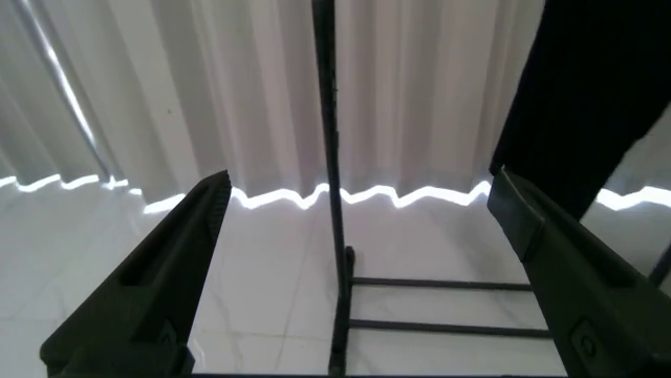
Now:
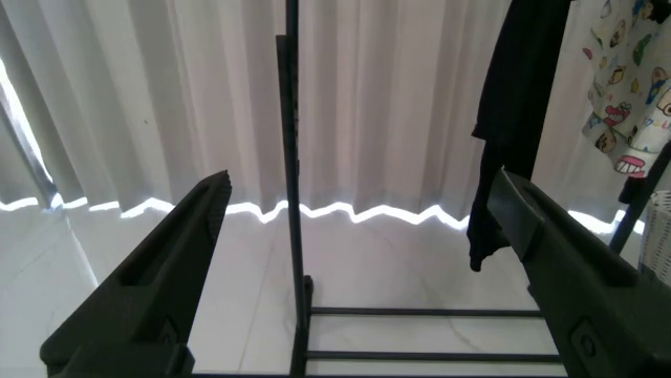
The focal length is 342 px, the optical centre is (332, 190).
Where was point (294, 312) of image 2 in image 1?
[336, 282]
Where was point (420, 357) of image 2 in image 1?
[463, 330]
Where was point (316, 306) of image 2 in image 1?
[357, 276]
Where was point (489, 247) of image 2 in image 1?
hidden
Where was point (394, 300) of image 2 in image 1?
[437, 273]
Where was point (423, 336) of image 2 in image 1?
[466, 309]
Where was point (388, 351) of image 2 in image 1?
[430, 323]
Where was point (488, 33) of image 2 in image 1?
out of view
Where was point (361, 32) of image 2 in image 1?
out of view
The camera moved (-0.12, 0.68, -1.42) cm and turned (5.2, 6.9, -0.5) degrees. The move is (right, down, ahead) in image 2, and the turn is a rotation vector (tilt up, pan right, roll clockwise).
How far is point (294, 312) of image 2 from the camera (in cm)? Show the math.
Match in image 1: (336, 282)
Lens distortion: small
Without the rotation = (336, 282) rotated by (-5.2, -6.9, 0.5) degrees = (293, 317)
Parallax in y = 317 - 312 = 5 px, too small to triangulate
Depth: about 99.8 cm
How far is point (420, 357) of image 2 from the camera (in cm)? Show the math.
Match in image 1: (463, 330)
Lens distortion: small
Without the rotation = (463, 330) rotated by (-5.2, -6.9, 0.5) degrees = (421, 362)
Parallax in y = 362 - 357 = 5 px, too small to triangulate
Depth: about 89.6 cm
